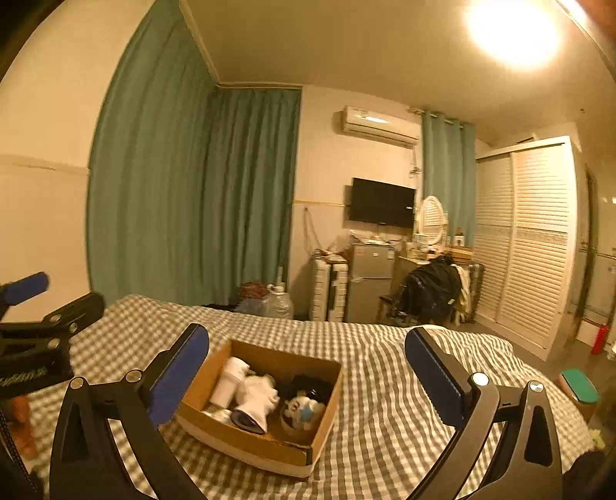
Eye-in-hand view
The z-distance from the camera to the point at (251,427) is 0.284 metres.
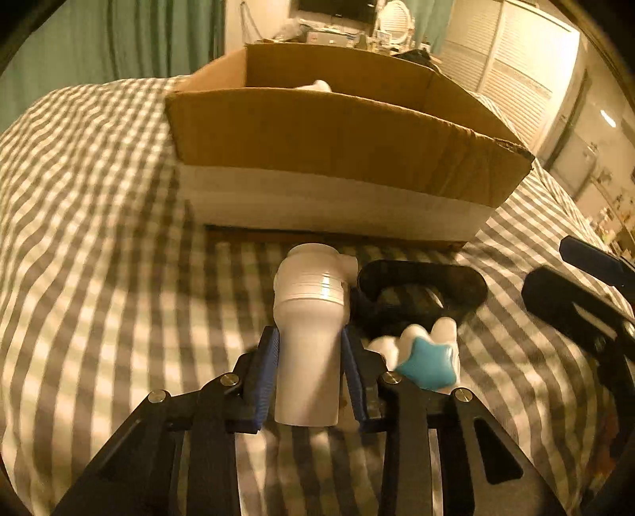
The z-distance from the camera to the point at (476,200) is 0.129 metres.
